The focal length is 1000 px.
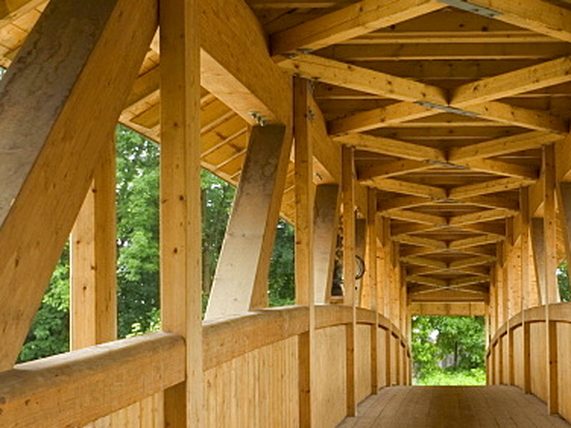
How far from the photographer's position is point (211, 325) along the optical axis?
15.0 feet

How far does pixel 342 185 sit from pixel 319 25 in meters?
3.74

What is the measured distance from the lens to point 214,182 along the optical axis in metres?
29.0

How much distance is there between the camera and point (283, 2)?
5.98m

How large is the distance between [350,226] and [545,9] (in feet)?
14.5

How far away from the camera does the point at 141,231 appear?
22.6 m

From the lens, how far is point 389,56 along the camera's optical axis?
728cm

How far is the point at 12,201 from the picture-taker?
2.60m

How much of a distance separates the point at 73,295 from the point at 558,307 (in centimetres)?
545

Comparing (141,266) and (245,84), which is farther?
(141,266)

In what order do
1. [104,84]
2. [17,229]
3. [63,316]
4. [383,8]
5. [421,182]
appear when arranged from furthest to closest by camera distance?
[63,316], [421,182], [383,8], [104,84], [17,229]

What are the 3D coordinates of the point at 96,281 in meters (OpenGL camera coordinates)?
(-0.90, -0.34, -5.04)

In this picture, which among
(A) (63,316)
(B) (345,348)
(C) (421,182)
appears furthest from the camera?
(A) (63,316)

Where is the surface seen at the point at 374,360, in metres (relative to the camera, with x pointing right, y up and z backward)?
(1.18, -1.96, -13.30)

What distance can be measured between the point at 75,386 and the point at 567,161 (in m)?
7.11

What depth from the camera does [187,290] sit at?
155 inches

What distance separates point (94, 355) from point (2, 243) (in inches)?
22.8

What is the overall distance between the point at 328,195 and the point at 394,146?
0.81 m

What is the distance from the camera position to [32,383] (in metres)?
2.44

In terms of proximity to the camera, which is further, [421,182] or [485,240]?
[485,240]

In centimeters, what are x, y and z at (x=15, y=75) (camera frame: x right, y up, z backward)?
(-75, 39, -305)

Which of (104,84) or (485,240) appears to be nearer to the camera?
(104,84)

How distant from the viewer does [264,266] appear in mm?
6369
